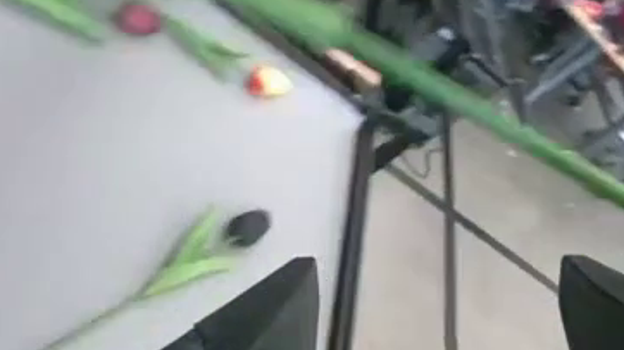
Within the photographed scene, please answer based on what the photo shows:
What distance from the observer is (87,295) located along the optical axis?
1.524 ft

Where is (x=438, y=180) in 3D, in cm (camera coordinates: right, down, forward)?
(59.5, 2.5, 254.8)

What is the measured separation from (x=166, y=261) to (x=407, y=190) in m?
1.904

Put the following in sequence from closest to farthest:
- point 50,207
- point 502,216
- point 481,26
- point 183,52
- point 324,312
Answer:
1. point 50,207
2. point 324,312
3. point 183,52
4. point 481,26
5. point 502,216

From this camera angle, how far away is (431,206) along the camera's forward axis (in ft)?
7.902

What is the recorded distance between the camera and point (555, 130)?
12.398ft

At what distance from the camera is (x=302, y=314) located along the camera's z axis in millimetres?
89

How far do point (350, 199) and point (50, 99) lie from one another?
356 millimetres

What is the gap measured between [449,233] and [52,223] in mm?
2083

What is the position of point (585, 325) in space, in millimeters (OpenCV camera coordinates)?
(43, 24, 82)

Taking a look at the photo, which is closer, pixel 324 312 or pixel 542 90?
pixel 324 312

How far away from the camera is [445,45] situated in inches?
89.59

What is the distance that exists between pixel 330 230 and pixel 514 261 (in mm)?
2244

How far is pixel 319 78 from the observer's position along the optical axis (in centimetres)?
81.3

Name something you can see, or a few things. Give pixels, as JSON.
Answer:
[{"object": "held stem", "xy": [607, 187]}]

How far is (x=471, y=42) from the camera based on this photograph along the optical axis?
224.7 cm

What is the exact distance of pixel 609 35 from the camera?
3.172 m

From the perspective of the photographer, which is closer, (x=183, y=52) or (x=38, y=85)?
(x=38, y=85)
